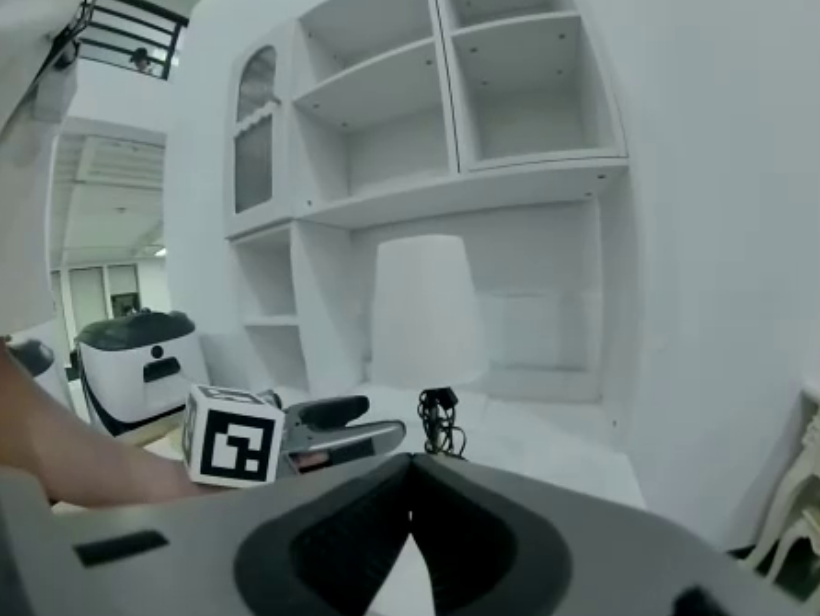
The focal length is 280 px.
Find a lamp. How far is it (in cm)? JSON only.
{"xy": [423, 309], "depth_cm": 31.4}
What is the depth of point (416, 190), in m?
0.514
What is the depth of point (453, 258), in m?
0.316
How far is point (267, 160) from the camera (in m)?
0.640
